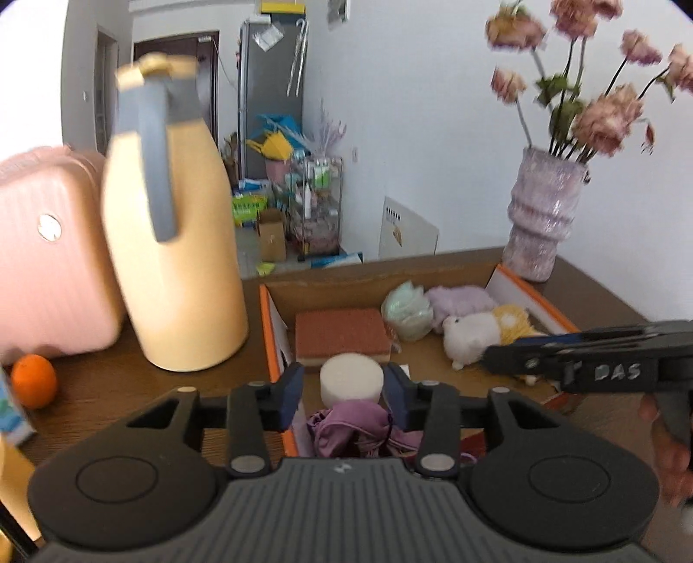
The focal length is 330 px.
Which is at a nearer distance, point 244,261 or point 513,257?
point 513,257

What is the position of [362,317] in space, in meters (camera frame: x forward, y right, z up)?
(0.370, 0.020, -0.032)

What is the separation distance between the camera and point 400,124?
1.28 meters

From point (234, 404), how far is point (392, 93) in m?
1.53

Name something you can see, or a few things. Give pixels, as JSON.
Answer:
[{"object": "box", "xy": [276, 329]}]

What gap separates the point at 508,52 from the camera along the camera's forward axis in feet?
2.19

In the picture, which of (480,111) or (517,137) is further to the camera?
(480,111)

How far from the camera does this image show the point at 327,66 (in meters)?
1.91

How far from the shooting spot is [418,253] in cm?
129.5

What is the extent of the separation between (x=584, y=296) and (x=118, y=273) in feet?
2.44

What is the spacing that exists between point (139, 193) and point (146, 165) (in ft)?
0.15

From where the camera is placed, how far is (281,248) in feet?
6.76

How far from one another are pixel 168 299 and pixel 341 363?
177mm

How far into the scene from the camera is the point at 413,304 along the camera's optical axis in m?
0.36

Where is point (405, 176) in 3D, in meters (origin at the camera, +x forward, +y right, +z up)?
(1.320, 0.262, 0.482)

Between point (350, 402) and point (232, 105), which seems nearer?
point (350, 402)

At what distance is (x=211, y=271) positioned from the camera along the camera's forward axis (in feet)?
0.95

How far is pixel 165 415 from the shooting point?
0.08 meters
